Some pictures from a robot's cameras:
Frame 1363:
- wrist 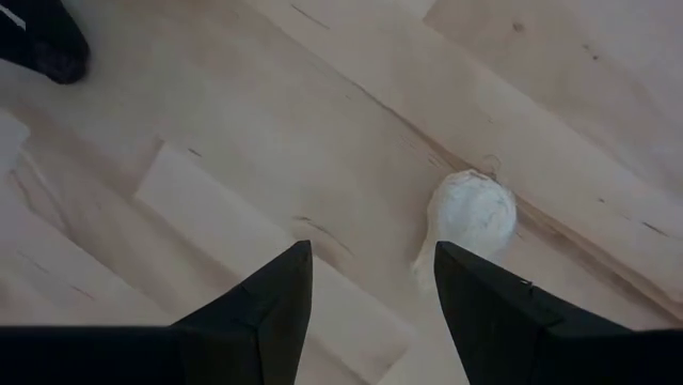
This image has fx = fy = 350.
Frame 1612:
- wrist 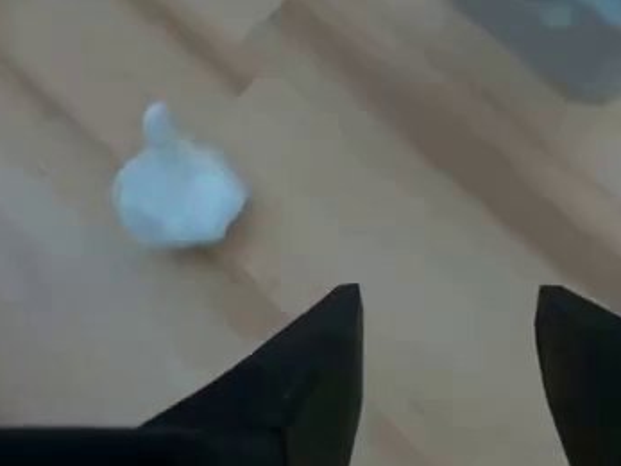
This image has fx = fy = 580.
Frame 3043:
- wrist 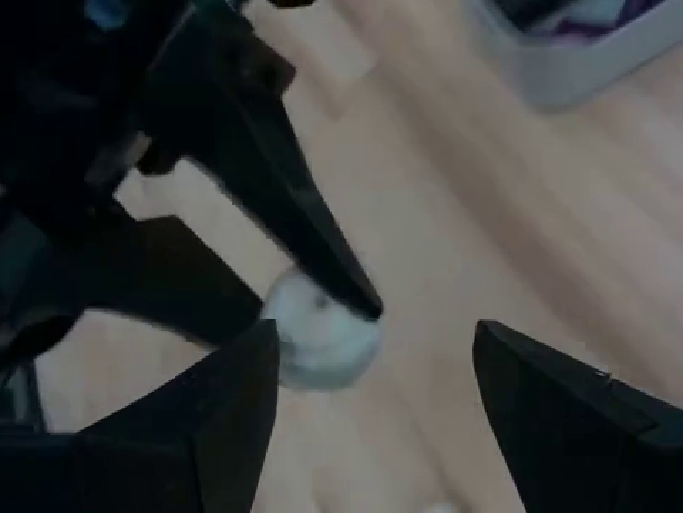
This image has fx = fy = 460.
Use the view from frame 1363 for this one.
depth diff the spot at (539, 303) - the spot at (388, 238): -13.1 cm
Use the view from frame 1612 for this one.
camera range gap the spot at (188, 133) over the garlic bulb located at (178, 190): 5.3 cm
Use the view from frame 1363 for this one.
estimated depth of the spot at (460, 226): 16.5 cm
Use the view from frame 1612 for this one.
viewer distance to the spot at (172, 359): 30.3 cm
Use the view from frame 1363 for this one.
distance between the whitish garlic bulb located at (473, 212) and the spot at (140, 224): 19.6 cm
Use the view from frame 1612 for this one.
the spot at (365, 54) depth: 33.1 cm
